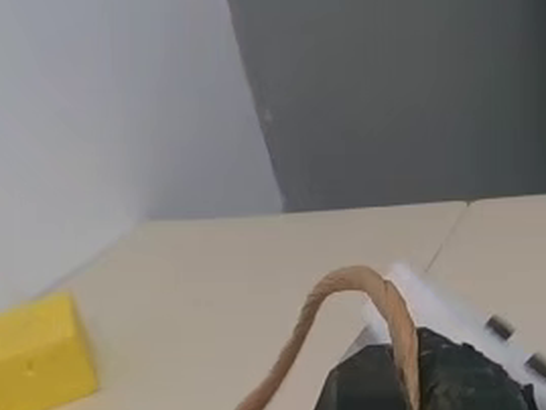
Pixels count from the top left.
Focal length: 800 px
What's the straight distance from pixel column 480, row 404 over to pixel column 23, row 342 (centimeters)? 58.4
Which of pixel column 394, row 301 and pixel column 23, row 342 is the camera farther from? pixel column 23, row 342
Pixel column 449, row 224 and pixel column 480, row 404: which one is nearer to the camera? pixel column 480, row 404
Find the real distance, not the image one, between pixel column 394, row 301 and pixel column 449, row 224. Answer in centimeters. 61.7
